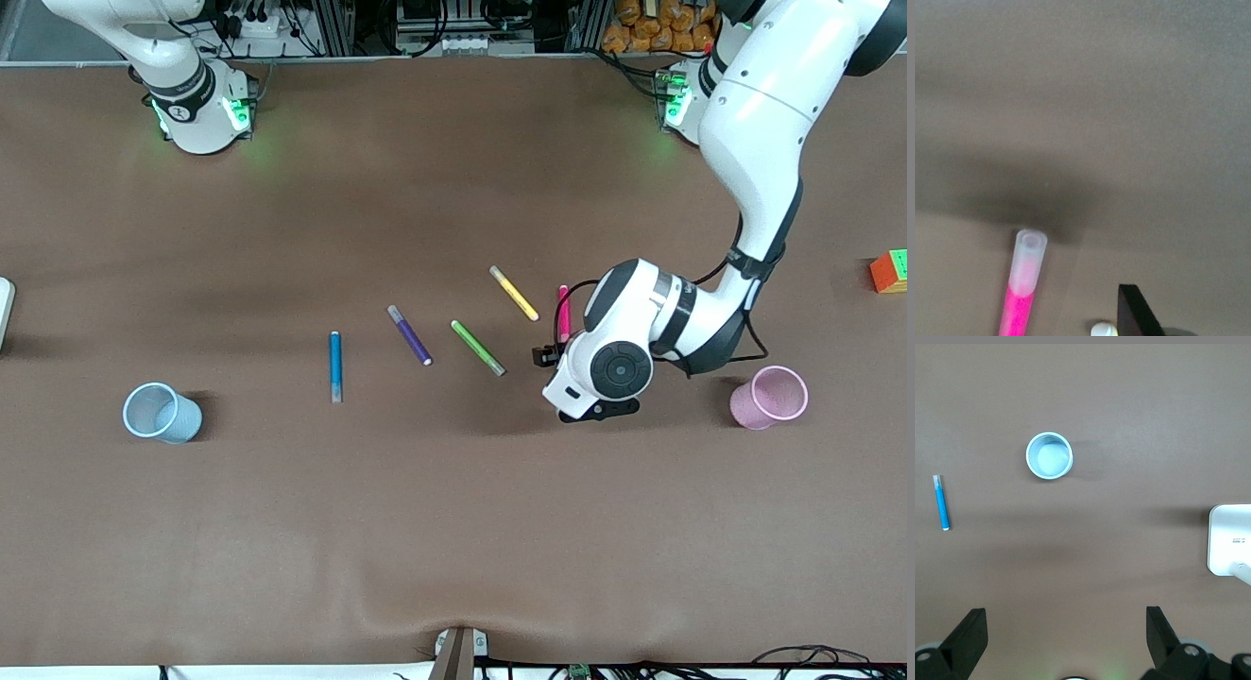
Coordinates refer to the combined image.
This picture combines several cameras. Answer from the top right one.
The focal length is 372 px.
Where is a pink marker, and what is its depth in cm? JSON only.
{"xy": [1021, 315], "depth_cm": 21.0}
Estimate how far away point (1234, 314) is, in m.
0.209
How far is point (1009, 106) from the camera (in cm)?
15.1
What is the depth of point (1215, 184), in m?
0.163
